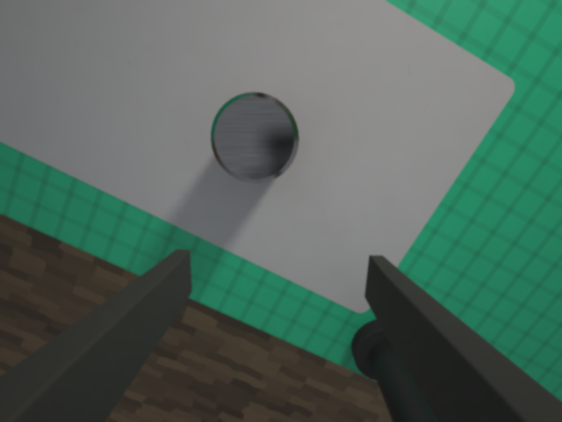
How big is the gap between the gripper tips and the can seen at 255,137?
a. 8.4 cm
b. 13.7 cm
b
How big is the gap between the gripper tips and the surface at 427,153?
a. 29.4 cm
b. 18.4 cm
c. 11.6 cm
a
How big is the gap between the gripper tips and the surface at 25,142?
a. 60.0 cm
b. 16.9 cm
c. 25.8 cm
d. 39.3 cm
d
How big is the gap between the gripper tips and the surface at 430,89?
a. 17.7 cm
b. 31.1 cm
b
